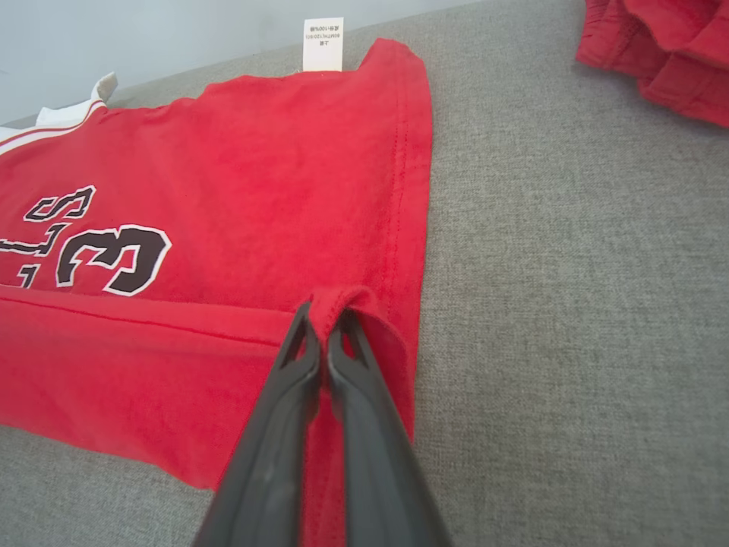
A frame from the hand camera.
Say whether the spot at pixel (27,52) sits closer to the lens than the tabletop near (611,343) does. No.
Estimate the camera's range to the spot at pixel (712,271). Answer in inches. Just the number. 5.1
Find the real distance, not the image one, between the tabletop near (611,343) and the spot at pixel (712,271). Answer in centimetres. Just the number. 4.4
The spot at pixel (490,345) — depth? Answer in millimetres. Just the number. 134
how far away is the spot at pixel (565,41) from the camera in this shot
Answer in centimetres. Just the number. 19.4
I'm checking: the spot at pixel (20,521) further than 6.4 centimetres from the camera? Yes.
